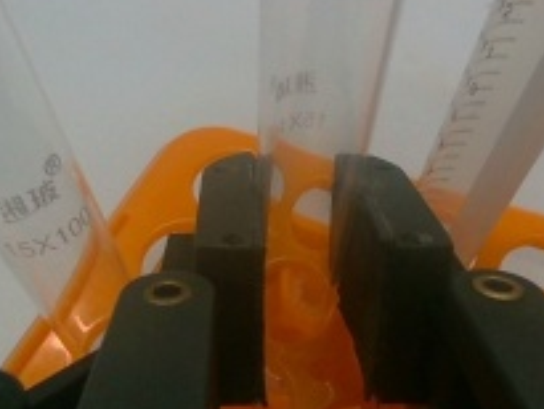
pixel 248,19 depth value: 24.9 cm
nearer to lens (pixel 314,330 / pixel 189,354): Pixel 189,354
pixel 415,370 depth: 8.1 cm
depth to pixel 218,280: 7.6 cm
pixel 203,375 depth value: 5.8 cm
